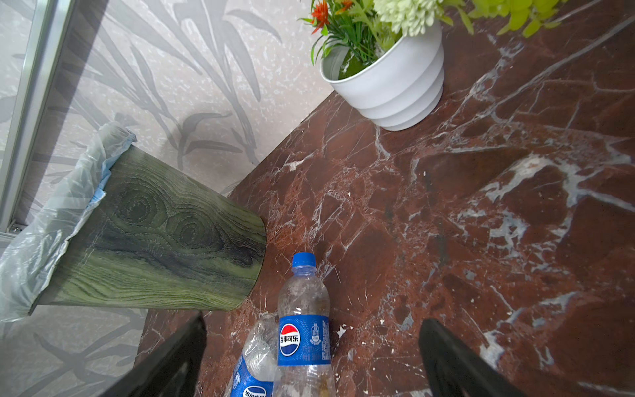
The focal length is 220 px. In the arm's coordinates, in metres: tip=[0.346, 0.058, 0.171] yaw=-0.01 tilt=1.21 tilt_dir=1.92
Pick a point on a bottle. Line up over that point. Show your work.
Bottle: at (305, 378)
Where the gripper would land: (434, 344)
Error right in the image ~ -0.105 m
Error up in the image ~ -0.023 m
Image right, in the arm's axes = (cos(yaw), sin(yaw)) = (cos(-0.01), sin(-0.01)) = (1.000, -0.010)
Image up, in the arm's axes = (-sin(yaw), cos(yaw)) = (0.010, 1.000)
Move = error right * image right + error up * image up = -0.105 * (1.000, -0.010) + (-0.023) * (0.010, 1.000) = (-0.105, -0.022) m
Target = tip + move = (0.346, 0.058) + (-0.105, -0.022) = (0.241, 0.036) m
Length of the move = sqrt((-0.105)**2 + (-0.022)**2) = 0.107 m
Already lined up (within 0.02 m)? 0.107 >= 0.02, so no
